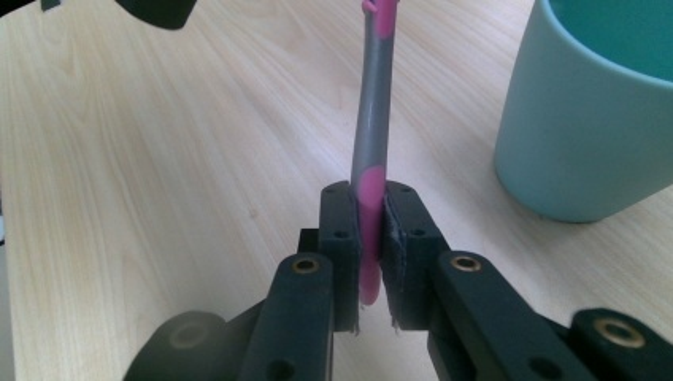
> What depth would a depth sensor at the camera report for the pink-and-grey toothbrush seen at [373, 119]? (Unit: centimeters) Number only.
7.8
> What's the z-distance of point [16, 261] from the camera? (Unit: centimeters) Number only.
22.1
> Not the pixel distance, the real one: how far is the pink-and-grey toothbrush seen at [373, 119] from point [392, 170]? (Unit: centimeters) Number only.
13.5
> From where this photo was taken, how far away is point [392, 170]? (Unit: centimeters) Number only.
21.0
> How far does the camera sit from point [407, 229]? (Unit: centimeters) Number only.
7.1
